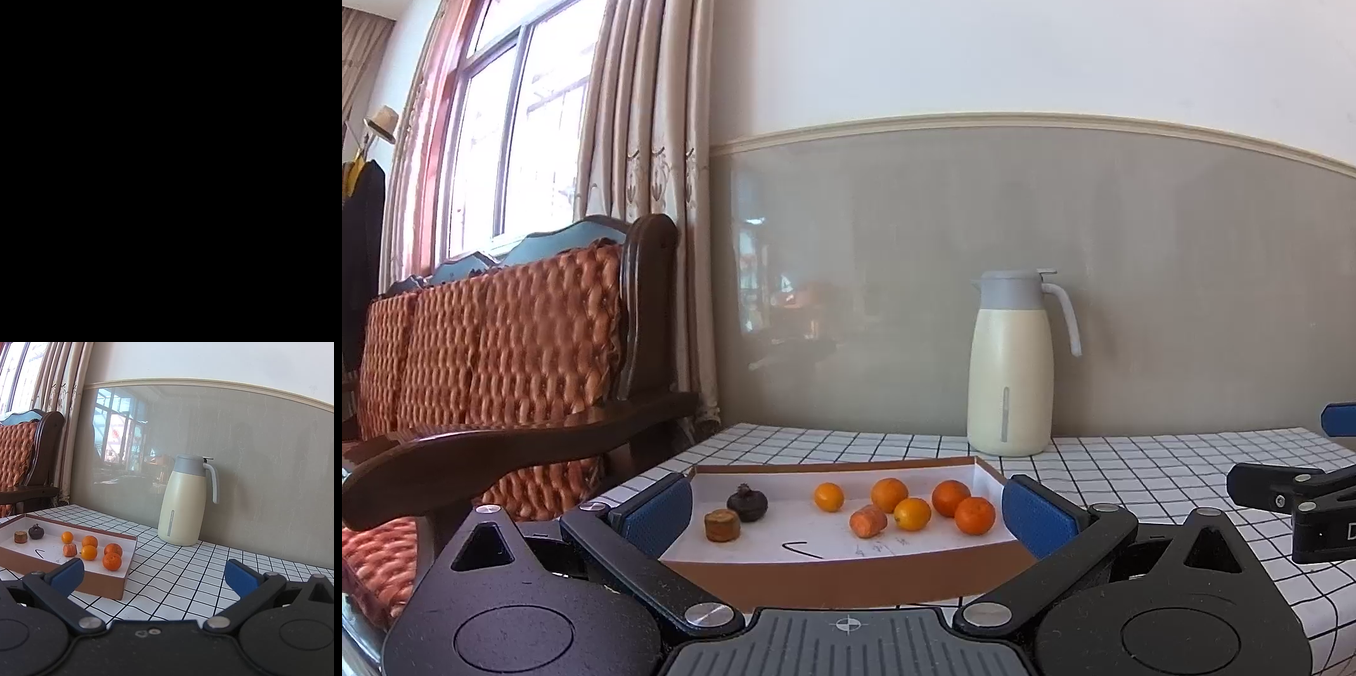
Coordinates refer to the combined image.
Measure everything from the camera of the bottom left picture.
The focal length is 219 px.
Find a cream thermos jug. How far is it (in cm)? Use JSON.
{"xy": [184, 500], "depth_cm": 63.5}
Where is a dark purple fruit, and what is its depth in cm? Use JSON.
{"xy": [36, 532], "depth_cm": 50.6}
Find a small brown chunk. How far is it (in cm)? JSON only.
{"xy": [21, 536], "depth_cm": 46.3}
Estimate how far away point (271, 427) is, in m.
0.630
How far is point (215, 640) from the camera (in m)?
0.049
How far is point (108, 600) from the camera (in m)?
0.347
